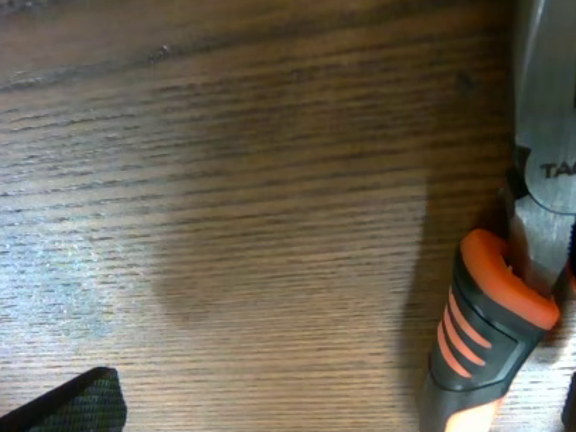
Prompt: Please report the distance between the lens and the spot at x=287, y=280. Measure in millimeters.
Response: 95

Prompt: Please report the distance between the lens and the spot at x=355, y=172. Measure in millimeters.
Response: 79

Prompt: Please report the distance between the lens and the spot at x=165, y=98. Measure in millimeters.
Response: 78

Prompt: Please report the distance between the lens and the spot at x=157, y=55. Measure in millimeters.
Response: 75

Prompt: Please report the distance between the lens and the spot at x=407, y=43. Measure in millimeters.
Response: 67

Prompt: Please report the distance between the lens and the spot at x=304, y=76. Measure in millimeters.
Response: 72

